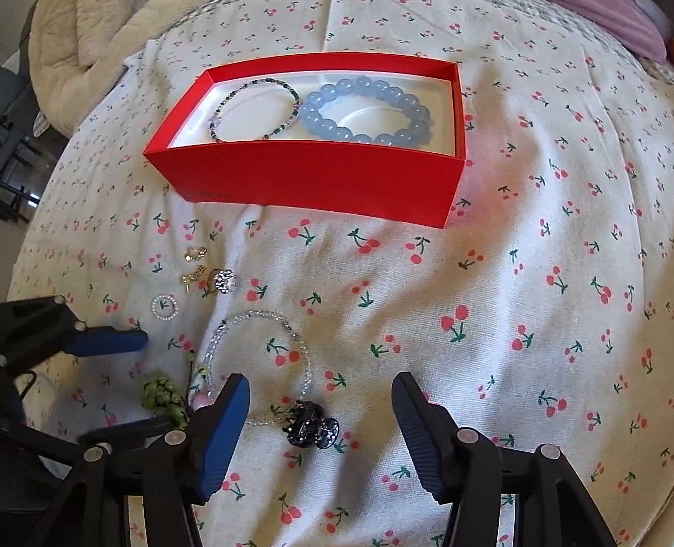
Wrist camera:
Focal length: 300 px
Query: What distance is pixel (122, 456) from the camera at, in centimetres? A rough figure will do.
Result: 6 centimetres.
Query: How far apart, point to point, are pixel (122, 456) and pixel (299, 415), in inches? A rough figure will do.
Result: 3 inches.
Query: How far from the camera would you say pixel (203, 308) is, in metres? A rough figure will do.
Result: 0.17 metres.
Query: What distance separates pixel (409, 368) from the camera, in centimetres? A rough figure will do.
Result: 13 centimetres.
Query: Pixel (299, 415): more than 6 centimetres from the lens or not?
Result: Yes.
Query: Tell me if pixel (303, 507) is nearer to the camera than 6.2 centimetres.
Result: No.
